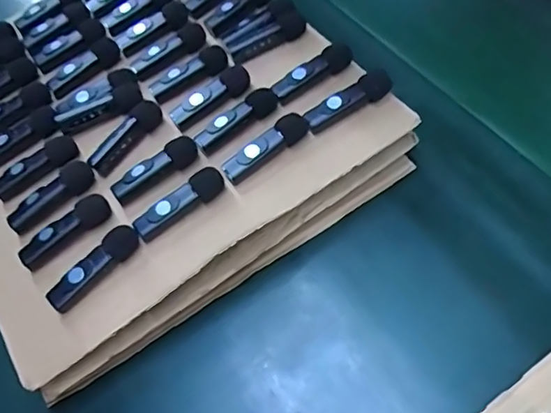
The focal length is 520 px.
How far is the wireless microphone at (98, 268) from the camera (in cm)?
32.5
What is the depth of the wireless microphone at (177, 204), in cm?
33.7
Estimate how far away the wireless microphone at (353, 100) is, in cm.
35.7
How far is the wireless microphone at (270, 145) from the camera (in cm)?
34.9
